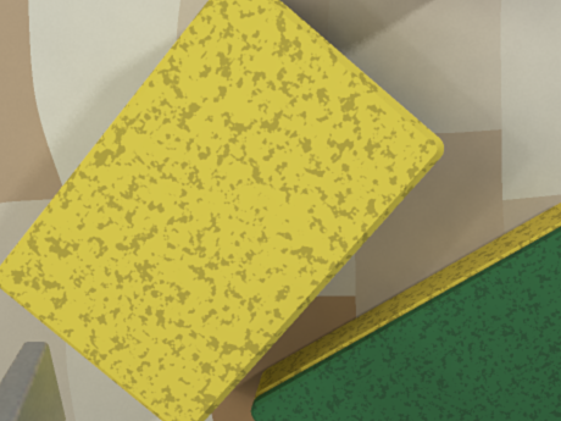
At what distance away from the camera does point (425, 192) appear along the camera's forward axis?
0.22 metres

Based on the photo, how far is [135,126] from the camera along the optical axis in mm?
186

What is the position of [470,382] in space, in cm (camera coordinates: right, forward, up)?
(5.3, 20.2, -4.8)

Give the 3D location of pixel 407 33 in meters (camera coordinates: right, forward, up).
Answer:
(0.038, 0.211, 0.053)

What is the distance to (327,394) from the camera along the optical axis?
0.678ft

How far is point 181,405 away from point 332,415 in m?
0.04

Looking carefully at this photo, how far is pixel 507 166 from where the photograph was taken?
0.21m

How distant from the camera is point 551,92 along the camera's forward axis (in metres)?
0.21

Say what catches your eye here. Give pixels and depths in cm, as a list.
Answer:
- sponge (217, 205): 18.7 cm

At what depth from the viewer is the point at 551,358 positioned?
19.8cm

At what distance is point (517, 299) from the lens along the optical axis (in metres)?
0.20

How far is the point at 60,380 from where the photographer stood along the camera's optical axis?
0.801 feet
